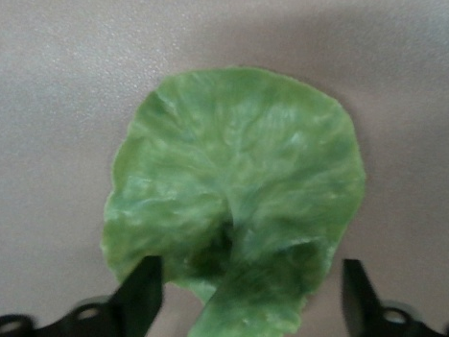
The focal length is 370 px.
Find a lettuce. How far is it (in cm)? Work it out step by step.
Location: (235, 196)
Opposite edges: (113, 163), (329, 266)
Span in the image = sqrt((329 - 113)**2 + (266 - 163)**2) = 239 px
Physical span ~ 10.0 cm
Depth = focal length * physical span / span in the image = 370 * 10.0 / 239 = 15.5 cm
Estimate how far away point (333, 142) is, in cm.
15.1
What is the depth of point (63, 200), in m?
0.16
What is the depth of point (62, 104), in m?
0.16
